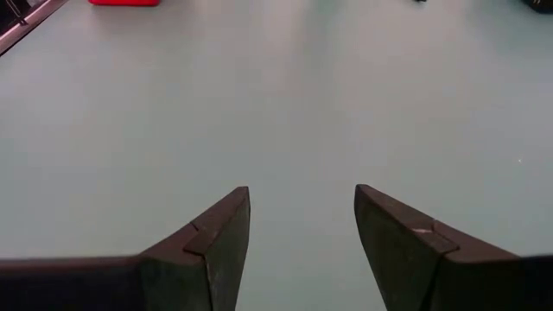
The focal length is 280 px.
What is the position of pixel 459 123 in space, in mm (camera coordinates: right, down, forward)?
(151, -28, 228)

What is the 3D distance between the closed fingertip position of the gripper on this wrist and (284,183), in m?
0.082

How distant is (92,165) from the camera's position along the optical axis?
0.202m

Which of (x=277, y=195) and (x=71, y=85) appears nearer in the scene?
(x=277, y=195)

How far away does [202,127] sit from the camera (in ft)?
0.742

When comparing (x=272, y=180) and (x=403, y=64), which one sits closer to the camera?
(x=272, y=180)

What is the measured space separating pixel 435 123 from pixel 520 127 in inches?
2.67

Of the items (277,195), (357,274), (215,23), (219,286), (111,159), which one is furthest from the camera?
(215,23)

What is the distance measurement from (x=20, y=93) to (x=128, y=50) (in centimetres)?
10.5

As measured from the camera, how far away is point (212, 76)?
271 millimetres

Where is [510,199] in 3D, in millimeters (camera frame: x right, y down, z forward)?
(154, 28, 182)

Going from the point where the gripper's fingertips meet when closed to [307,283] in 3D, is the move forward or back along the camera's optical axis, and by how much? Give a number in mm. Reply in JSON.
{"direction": "forward", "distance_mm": 40}

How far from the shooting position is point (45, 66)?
280mm

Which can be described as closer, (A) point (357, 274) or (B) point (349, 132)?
(A) point (357, 274)

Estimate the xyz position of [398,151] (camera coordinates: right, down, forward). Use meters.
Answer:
(0.092, -0.004, 0.209)

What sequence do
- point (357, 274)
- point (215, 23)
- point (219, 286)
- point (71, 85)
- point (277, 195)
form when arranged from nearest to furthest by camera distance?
point (219, 286), point (357, 274), point (277, 195), point (71, 85), point (215, 23)

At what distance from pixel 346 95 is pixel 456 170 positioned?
0.107 m

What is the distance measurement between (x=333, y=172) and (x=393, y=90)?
0.114 meters

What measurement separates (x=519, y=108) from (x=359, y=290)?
0.221 meters

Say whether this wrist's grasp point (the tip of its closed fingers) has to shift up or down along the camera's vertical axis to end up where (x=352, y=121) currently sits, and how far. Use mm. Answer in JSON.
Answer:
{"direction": "up", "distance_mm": 48}

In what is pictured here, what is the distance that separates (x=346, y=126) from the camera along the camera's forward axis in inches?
8.91

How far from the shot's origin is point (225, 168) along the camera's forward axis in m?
0.200

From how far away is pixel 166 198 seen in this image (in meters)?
0.184

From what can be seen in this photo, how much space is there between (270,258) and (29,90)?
10.73 inches

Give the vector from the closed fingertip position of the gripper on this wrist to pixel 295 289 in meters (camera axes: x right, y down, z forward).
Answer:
(0.000, 0.052, 0.038)

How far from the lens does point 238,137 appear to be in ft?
0.719

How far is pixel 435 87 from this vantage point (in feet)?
0.846
